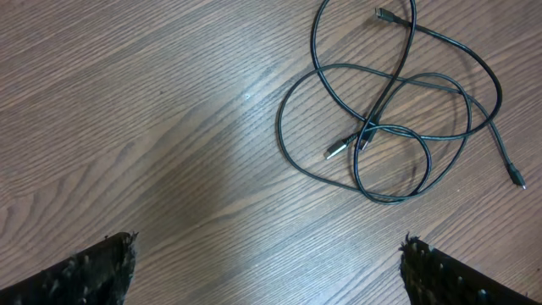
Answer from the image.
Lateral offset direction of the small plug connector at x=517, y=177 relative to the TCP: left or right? right
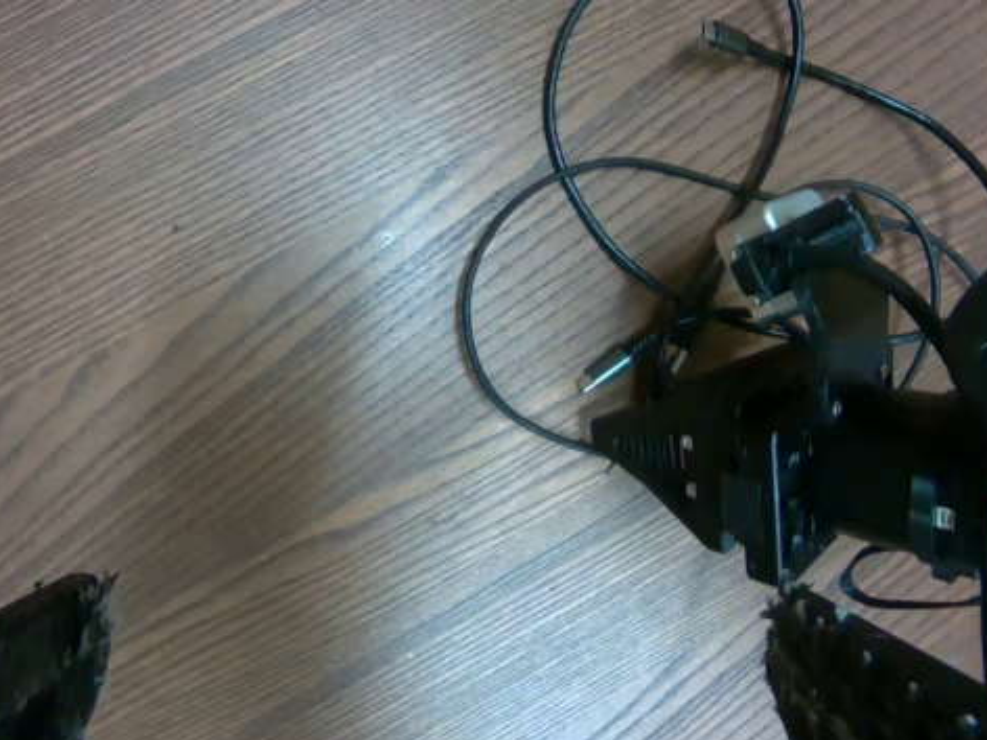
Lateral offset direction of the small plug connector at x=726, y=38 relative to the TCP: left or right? right
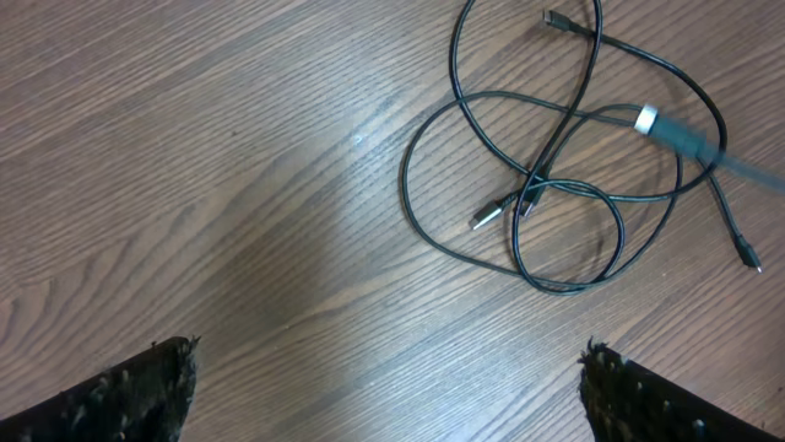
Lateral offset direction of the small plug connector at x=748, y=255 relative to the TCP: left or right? right
